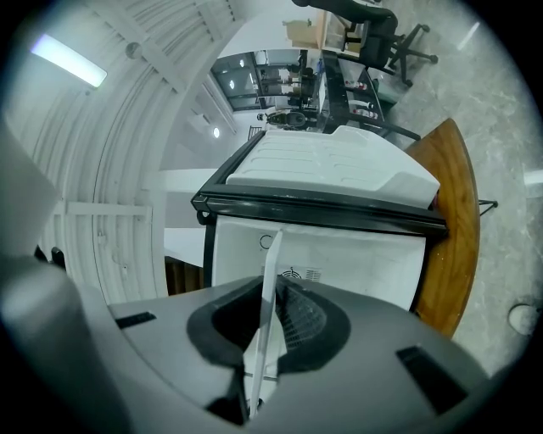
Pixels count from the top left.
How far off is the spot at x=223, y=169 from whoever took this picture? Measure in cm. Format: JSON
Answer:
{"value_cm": 22.4}
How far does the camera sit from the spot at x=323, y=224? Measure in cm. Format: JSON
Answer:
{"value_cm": 18.5}
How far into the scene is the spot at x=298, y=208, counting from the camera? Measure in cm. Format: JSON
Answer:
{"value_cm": 17.9}
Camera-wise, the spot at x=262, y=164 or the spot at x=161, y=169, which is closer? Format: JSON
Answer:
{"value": "spot at x=262, y=164"}
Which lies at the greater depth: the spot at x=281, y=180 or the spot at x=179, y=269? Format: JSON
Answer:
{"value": "spot at x=179, y=269"}
